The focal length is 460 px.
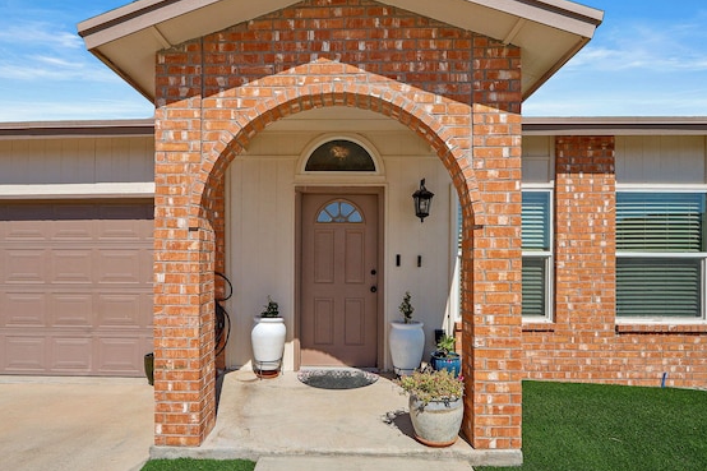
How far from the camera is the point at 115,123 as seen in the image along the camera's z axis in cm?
573

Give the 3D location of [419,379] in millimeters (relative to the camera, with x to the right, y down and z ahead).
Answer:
(551, 1215, 3816)

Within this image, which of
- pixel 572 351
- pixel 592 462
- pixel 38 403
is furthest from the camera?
pixel 572 351

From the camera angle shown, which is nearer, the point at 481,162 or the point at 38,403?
the point at 481,162

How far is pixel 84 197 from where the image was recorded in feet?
19.7

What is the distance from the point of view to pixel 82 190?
600 cm

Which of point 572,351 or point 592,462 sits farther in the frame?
point 572,351

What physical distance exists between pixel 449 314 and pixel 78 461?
4.35 meters

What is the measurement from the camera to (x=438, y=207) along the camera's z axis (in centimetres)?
612

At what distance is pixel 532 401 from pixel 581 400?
0.60m

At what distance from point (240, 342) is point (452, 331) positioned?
2840 millimetres

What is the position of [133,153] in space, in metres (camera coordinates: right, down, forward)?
(-2.91, -1.08, 6.02)

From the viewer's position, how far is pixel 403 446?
12.3ft

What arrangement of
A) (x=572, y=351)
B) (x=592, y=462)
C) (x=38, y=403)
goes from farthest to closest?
(x=572, y=351), (x=38, y=403), (x=592, y=462)

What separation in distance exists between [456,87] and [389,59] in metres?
0.60

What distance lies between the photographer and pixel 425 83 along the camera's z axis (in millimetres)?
3829

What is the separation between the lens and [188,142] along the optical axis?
3.80 meters

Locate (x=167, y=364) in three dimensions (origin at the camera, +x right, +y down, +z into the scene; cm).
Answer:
(-154, 107, 373)

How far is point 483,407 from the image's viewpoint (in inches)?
146

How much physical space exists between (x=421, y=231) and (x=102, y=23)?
4.14 metres

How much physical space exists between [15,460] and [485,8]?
17.0ft

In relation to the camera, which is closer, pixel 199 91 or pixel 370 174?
pixel 199 91

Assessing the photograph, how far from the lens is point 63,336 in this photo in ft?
19.8
